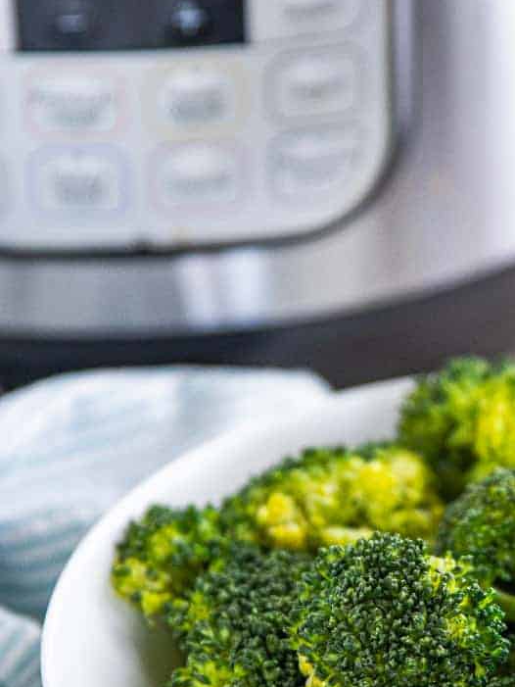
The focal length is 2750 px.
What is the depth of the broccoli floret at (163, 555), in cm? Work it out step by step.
Edges: (210, 506), (124, 599)
Physical span ≈ 2.5 cm
Span in pixels = √((210 − 124)² + (599 − 506)²) = 127 px
Depth = focal length × physical span ÷ span in pixels = 2750 × 2.5 ÷ 127 = 54.1 cm
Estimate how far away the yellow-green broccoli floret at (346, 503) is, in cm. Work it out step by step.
Edges: (223, 510), (436, 489)
Physical span ≈ 4.3 cm
Span in pixels = √((436 − 223)² + (510 − 489)²) = 214 px
Depth = focal length × physical span ÷ span in pixels = 2750 × 4.3 ÷ 214 = 55.3 cm
